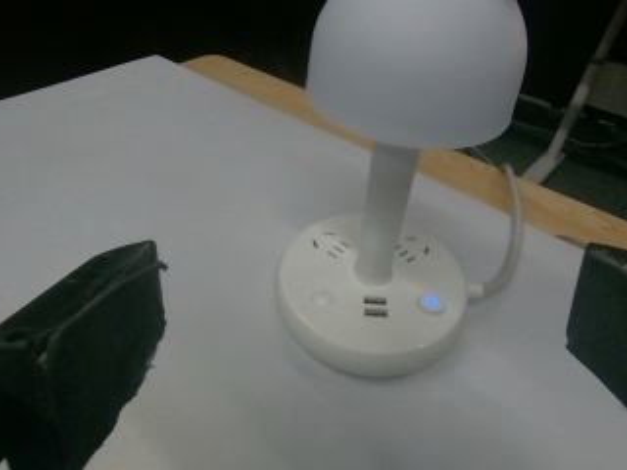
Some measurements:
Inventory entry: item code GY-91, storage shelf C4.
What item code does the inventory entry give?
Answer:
GY-91
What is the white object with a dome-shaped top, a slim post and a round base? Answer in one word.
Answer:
Lamp
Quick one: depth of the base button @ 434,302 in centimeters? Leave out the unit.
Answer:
24.7
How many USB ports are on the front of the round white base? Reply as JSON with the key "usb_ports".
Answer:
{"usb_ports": 2}
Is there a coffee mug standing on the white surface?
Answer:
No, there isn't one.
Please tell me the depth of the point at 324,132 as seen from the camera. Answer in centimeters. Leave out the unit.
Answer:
45.1
